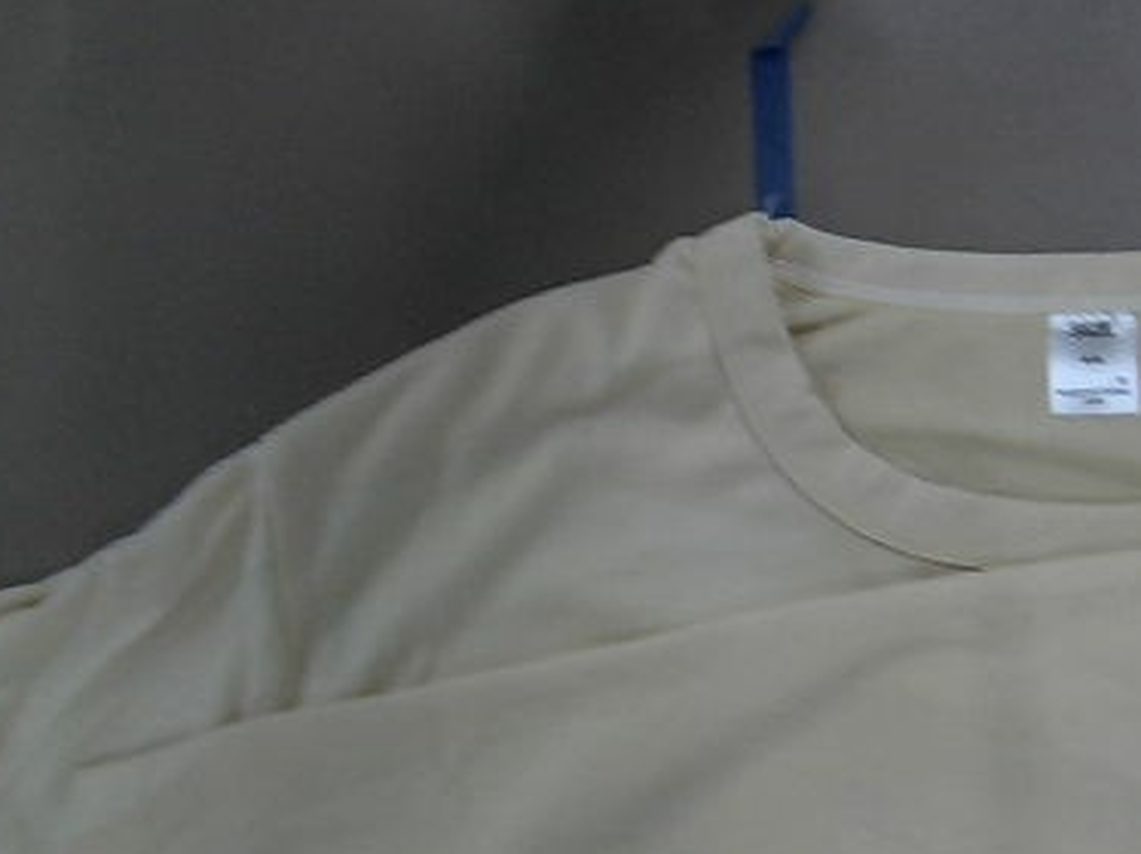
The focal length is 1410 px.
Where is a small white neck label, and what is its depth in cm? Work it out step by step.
Location: (1093, 341)
Endpoints: (1095, 313), (1095, 414)
Apparent span = 414 - 313 = 101 px
Physical span: about 2.5 cm
Depth = focal length * physical span / apparent span = 1410 * 2.5 / 101 = 34.9 cm
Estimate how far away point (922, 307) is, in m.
0.346
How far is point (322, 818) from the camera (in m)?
0.334
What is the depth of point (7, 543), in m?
0.364
